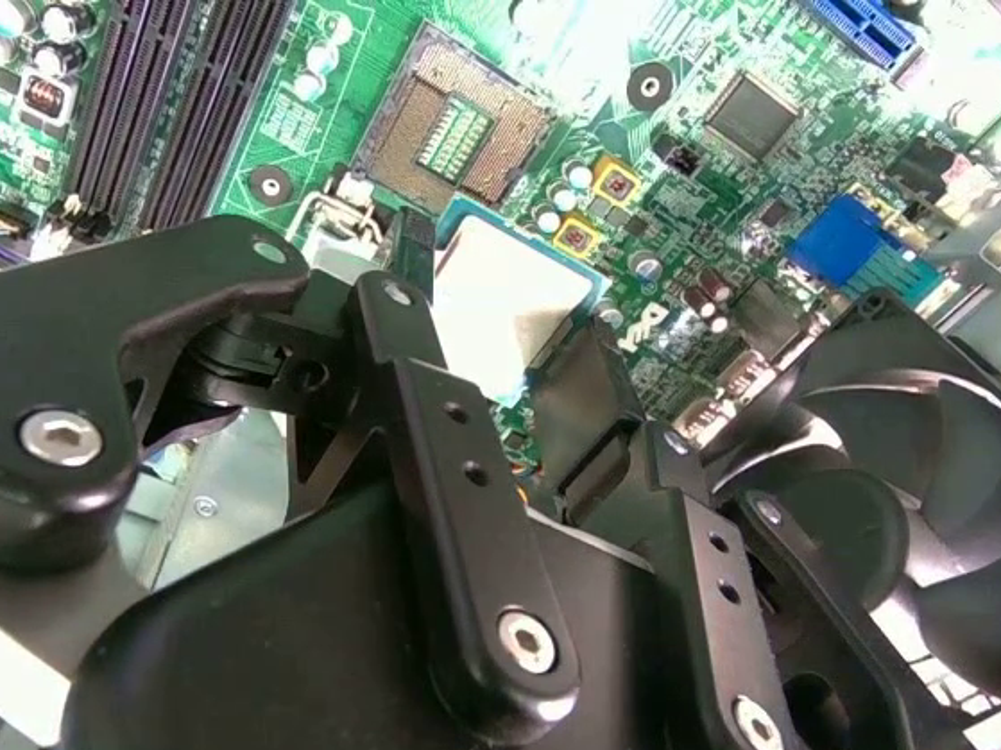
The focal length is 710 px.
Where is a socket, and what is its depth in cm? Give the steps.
Position in the image: (455, 129)
Edge pixels: (389, 93), (516, 174)
Apparent size = sqrt((516 - 389)^2 + (174 - 93)^2) = 151 px
Physical size ≈ 3.9 cm
Distance = focal length * physical size / apparent size = 710 * 3.9 / 151 = 18.3 cm
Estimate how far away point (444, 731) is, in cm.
6.2
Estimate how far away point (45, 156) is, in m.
0.191
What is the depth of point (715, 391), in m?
0.247
